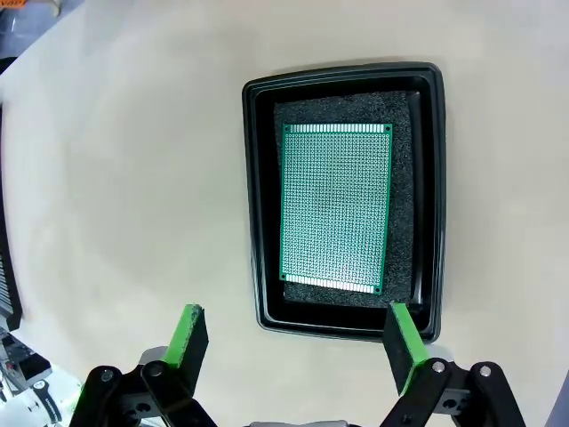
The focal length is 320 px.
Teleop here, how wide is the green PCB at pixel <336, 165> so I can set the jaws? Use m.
~0.079 metres
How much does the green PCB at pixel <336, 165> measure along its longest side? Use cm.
~12.4 centimetres
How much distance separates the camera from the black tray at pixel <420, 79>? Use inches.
~7.3 inches
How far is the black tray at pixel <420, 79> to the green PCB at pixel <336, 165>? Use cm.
~8.7 centimetres
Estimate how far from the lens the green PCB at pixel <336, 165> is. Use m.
~0.231 metres
